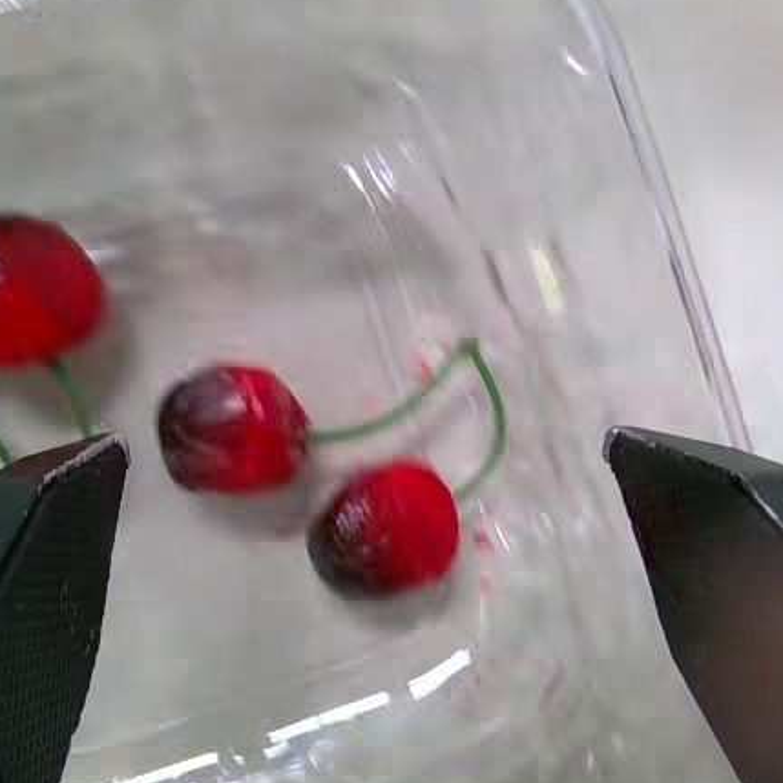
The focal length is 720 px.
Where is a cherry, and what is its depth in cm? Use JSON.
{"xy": [234, 428], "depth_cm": 14.4}
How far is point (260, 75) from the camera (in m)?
0.162
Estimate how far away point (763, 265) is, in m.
0.165
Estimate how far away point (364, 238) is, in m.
0.161
